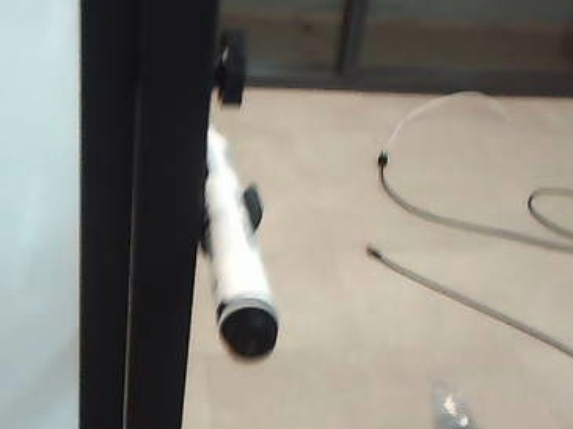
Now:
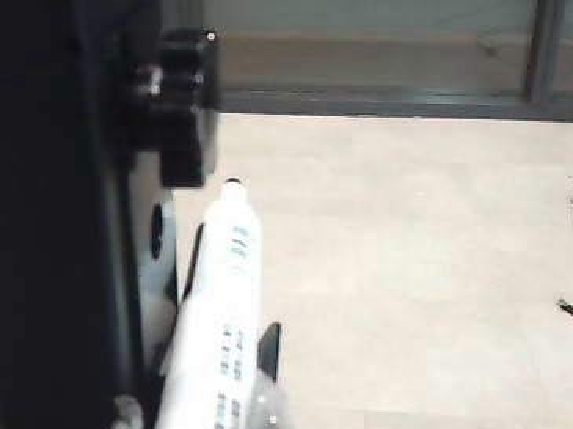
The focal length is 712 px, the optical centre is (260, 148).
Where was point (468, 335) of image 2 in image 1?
[293, 281]
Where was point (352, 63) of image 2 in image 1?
hidden
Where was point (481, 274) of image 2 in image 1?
[302, 228]
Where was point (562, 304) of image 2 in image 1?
[369, 250]
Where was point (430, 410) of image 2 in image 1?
hidden
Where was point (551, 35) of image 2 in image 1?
[359, 14]
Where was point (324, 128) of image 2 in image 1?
hidden
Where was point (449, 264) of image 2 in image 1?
[275, 221]
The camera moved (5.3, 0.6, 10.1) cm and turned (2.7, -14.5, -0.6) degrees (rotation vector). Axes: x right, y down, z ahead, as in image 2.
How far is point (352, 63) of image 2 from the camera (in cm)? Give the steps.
Match in image 1: hidden, so can't triangulate
Depth by eye ≈ 212.3 cm
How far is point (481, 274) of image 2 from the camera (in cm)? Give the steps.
Match in image 1: (302, 228)
Lens distortion: small
With the camera's turn undone = (302, 228) rotated by (-2.7, 14.5, 0.6) degrees = (490, 269)
Parallax in x = 490 − 481 = 9 px, too small to triangulate
Depth by eye ≈ 150.8 cm
